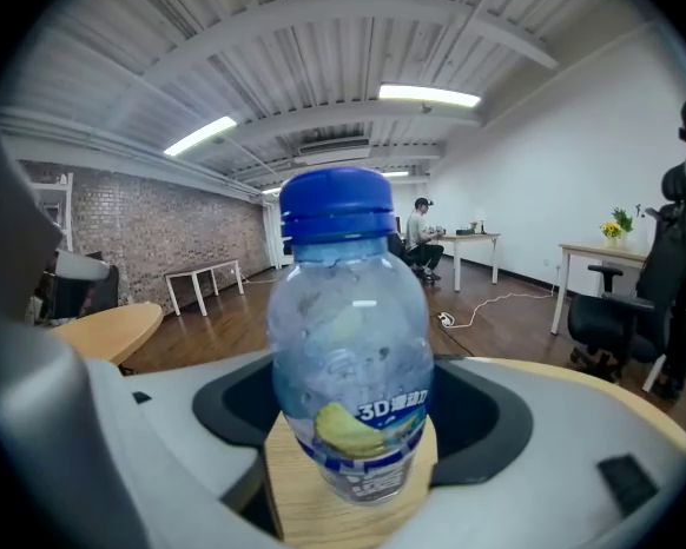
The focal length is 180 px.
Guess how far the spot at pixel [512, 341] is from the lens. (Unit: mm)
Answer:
I'd estimate 1070 mm.
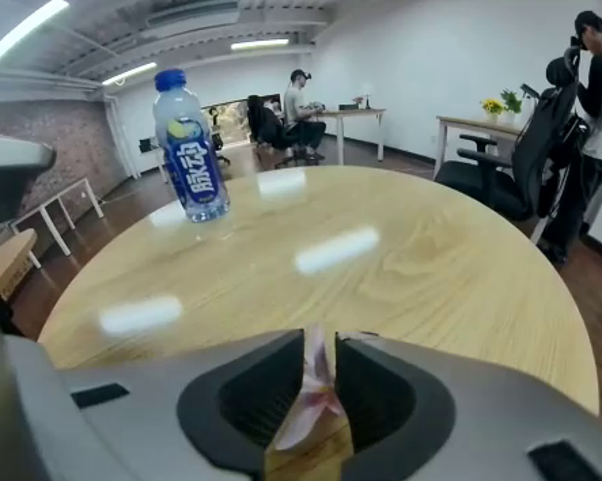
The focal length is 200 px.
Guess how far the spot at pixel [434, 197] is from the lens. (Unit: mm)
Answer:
I'd estimate 282 mm.
